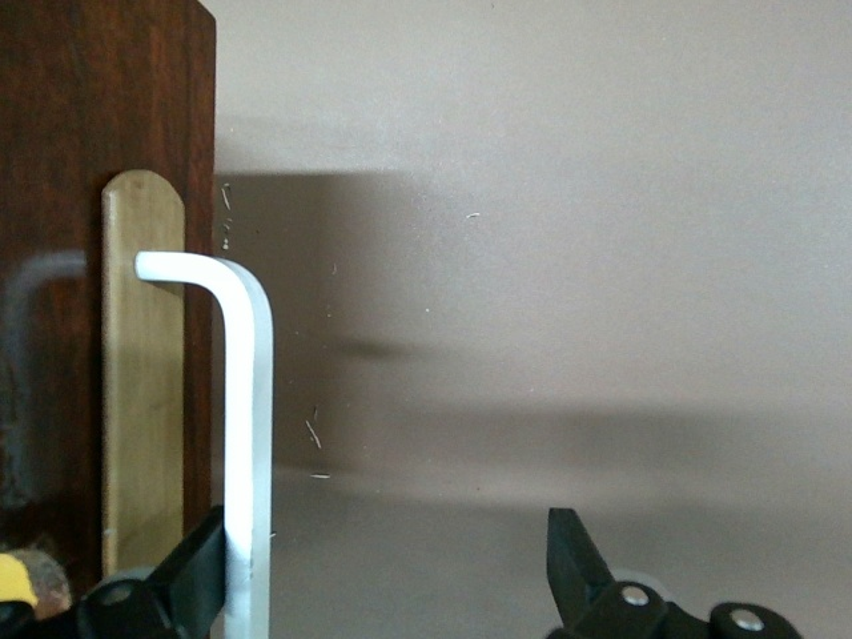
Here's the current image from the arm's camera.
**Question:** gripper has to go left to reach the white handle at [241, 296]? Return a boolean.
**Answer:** true

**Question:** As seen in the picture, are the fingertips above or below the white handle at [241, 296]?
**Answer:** below

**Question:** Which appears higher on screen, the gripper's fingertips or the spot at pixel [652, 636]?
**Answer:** the gripper's fingertips

